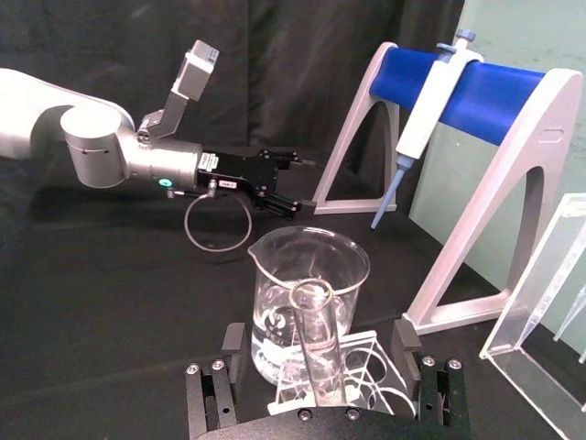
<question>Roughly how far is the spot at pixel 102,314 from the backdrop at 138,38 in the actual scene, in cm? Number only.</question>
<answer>58.7</answer>
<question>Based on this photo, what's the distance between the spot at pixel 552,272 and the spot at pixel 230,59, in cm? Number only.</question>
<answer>71.1</answer>
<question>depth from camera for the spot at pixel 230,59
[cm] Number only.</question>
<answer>77.9</answer>
